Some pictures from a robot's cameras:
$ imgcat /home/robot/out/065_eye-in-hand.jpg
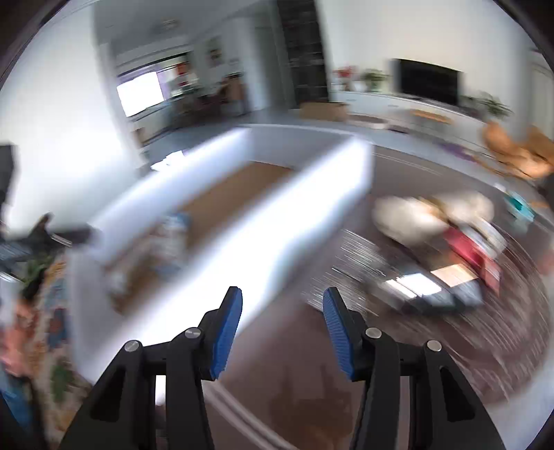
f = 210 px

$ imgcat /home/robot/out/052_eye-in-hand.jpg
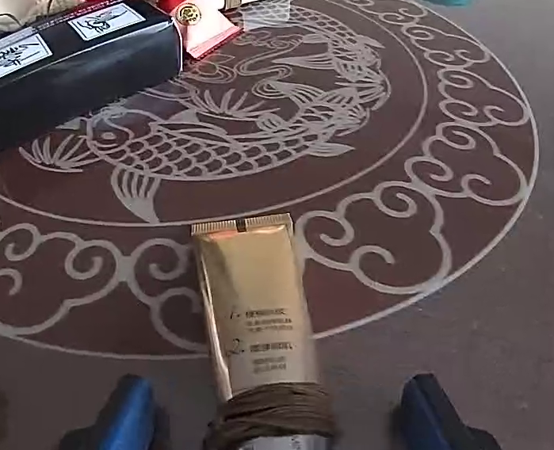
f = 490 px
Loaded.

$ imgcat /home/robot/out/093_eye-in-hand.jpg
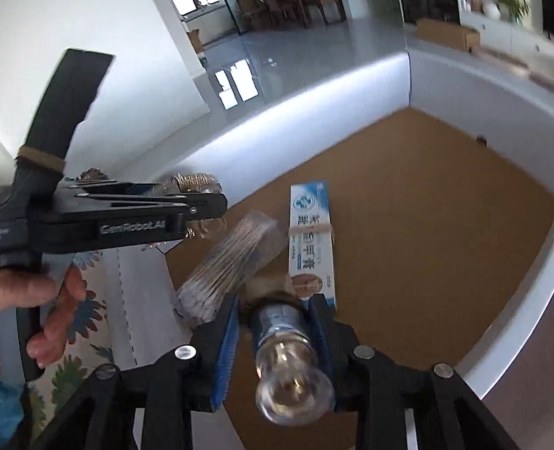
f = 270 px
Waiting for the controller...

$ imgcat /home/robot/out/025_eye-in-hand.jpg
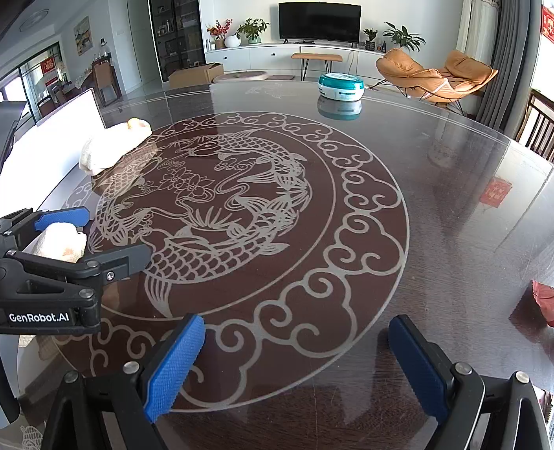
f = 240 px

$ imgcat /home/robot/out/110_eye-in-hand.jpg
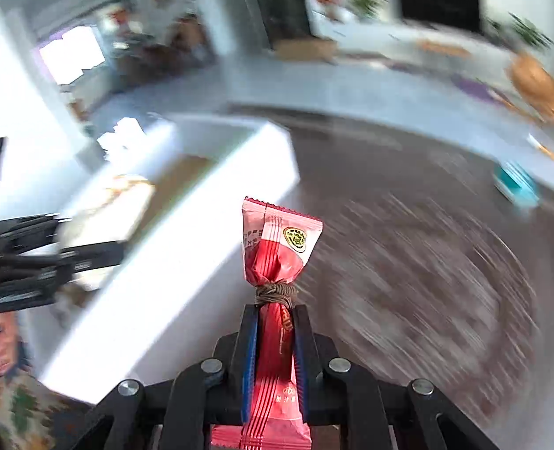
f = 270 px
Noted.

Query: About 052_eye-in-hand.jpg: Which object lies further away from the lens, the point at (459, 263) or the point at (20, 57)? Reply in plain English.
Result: It would be the point at (20, 57).
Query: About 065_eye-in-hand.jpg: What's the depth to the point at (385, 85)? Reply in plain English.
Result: It's about 210.8 cm away.
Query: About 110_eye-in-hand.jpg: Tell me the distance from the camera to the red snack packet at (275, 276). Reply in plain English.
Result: It's roughly 13.1 cm from the lens.
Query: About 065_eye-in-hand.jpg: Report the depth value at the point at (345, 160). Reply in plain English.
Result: 32.1 cm or so.
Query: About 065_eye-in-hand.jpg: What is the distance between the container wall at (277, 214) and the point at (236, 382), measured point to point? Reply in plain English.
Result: It comes to 20.5 cm.
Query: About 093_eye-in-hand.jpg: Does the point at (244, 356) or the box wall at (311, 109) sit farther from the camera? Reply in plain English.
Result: It would be the box wall at (311, 109).
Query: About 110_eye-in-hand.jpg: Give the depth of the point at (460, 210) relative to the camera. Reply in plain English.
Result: 36.2 cm.
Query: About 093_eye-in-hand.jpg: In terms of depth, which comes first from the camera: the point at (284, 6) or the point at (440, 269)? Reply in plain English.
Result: The point at (440, 269) is closer.
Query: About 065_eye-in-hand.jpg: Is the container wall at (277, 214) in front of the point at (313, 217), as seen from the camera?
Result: yes
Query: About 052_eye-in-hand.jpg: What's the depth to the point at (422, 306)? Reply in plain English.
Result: Estimated at 15.2 cm.
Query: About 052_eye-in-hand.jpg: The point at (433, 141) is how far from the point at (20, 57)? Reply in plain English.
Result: Close to 19.9 cm.
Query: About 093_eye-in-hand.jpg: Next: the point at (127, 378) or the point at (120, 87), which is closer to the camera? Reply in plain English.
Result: The point at (127, 378) sits closer.
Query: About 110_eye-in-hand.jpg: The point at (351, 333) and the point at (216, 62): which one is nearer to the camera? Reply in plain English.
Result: The point at (351, 333), by the look of it.
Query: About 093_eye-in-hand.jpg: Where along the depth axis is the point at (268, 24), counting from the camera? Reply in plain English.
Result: Depth: 383.1 cm.
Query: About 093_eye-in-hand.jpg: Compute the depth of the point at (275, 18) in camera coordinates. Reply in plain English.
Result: Its depth is about 360.8 cm.
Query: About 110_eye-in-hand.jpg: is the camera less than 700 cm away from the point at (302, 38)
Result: yes
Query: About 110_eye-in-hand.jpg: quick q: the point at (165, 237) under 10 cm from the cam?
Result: no
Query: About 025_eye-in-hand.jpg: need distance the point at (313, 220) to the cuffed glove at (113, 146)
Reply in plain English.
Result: It's about 27.6 cm.
